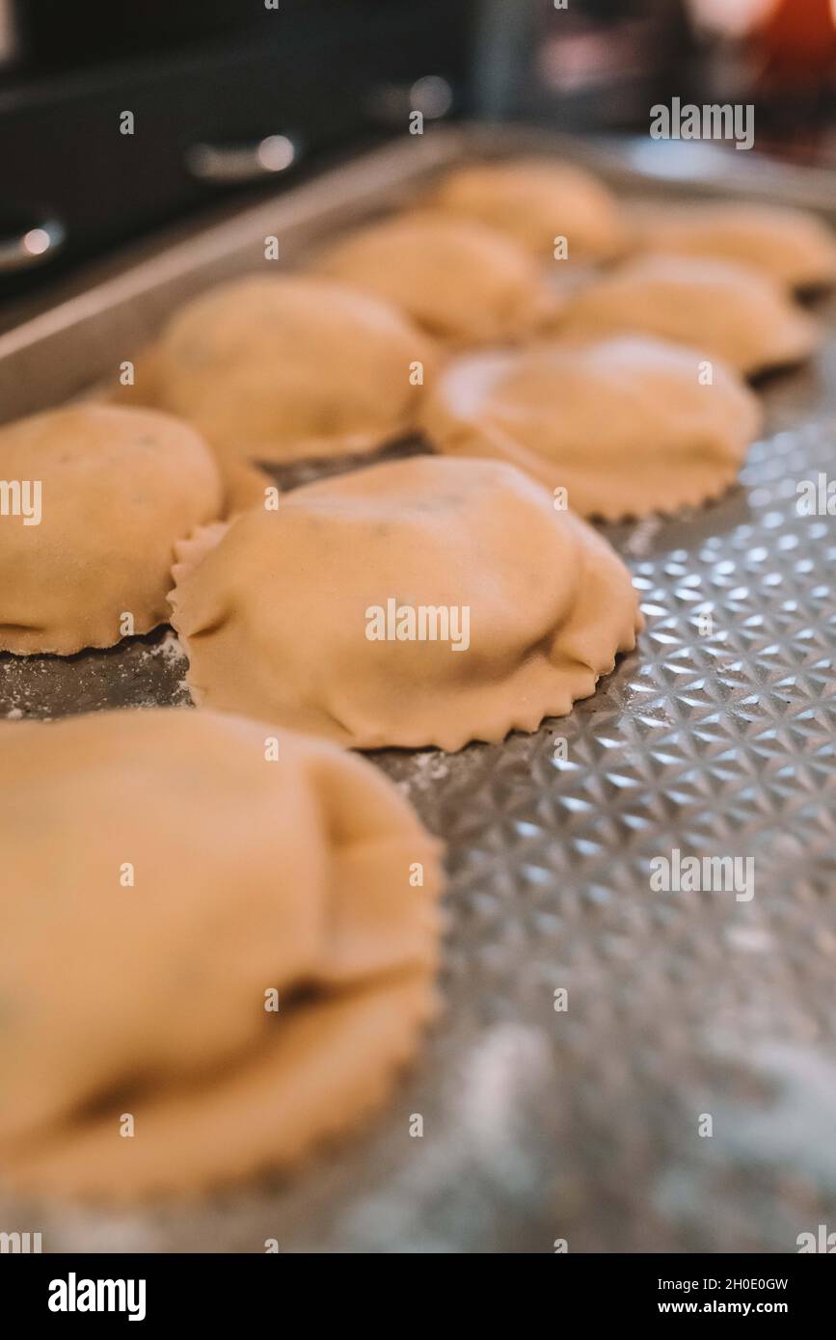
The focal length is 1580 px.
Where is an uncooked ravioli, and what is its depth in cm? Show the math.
Location: (405, 605)
Endpoints: (175, 614), (633, 598)
Size in pixels = √((633 − 175)² + (614 − 598)²) = 458 px
True size ≈ 7.5 cm
Depth = focal length × true size / size in pixels = 1580 × 7.5 / 458 = 25.9 cm
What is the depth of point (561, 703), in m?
0.259
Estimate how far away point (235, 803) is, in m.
0.218
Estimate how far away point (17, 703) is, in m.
0.259
